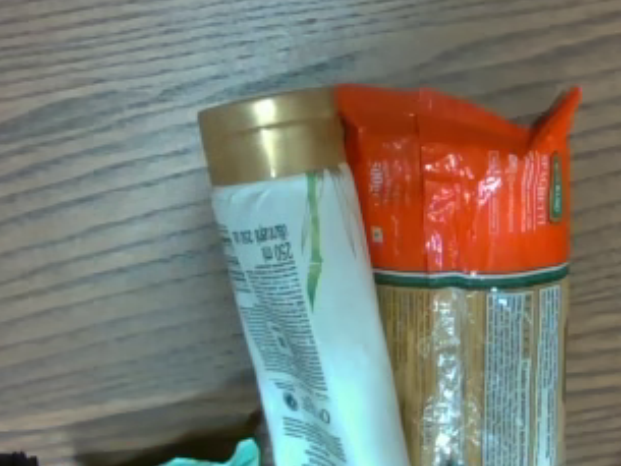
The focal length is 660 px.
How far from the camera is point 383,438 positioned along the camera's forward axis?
8.83 inches

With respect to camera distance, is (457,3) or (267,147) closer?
(267,147)

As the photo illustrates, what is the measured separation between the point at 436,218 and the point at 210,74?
0.099 metres

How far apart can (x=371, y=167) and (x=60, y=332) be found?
139 mm

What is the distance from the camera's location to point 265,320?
0.749ft

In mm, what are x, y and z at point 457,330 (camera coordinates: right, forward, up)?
(53, 233, -35)

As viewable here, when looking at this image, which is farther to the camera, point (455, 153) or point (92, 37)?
point (92, 37)

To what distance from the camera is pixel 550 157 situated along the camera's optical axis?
0.226 metres

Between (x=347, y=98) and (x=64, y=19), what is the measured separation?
10.6cm

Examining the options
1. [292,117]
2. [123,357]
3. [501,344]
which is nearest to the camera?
[292,117]

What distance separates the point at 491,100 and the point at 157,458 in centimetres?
19.8

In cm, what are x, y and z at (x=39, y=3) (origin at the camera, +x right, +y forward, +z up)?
(-9.7, 24.4, 8.2)

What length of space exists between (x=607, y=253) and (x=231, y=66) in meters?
0.168

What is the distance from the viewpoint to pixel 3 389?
267 mm

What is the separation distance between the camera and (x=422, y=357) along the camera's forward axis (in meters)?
0.239

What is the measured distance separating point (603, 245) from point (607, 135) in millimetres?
45

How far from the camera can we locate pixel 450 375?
0.237 m

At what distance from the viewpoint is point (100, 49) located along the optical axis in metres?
0.247

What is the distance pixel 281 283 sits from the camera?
0.217 metres

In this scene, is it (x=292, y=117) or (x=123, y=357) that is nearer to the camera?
(x=292, y=117)

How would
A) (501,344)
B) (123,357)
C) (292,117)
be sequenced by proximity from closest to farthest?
(292,117) < (501,344) < (123,357)

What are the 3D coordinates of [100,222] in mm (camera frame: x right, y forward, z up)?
(-80, 257, 4)

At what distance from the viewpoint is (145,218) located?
0.258m
